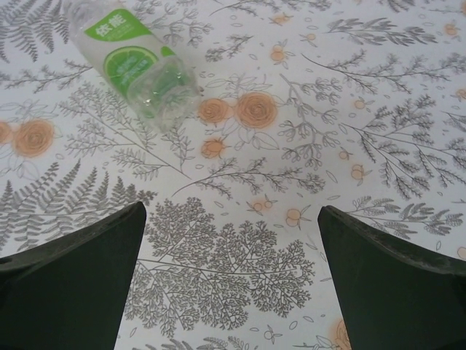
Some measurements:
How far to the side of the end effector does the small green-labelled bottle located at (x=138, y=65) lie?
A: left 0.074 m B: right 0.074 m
A
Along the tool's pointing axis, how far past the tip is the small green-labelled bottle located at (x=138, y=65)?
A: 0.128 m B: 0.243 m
A
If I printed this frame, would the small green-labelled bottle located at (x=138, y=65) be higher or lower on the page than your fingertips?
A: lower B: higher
B
